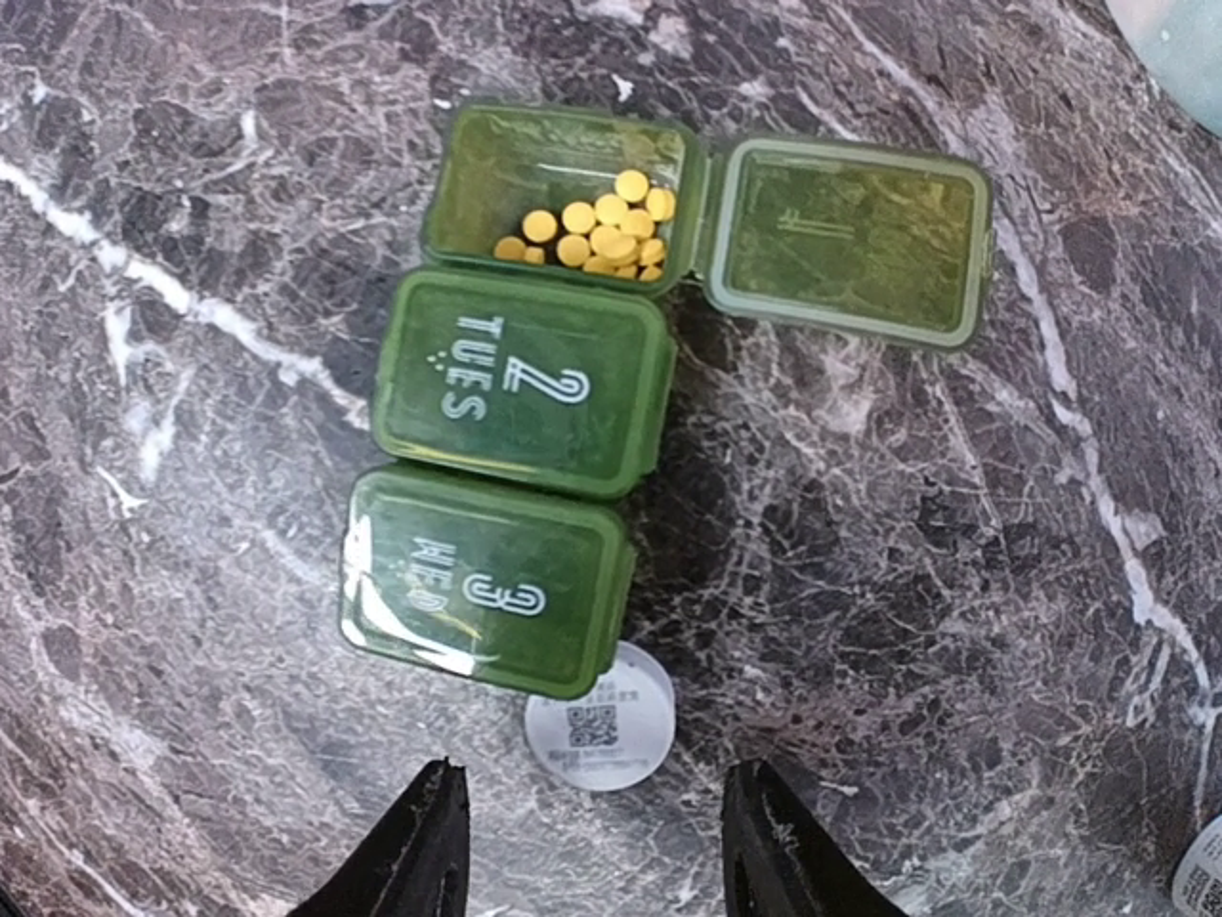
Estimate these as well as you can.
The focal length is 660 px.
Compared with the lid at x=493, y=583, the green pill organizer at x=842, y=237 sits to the right in the photo.
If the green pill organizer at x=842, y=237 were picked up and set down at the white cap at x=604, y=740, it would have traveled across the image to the left.
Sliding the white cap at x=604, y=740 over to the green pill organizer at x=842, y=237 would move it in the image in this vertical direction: up.
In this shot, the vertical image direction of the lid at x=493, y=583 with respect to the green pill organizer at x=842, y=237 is down.
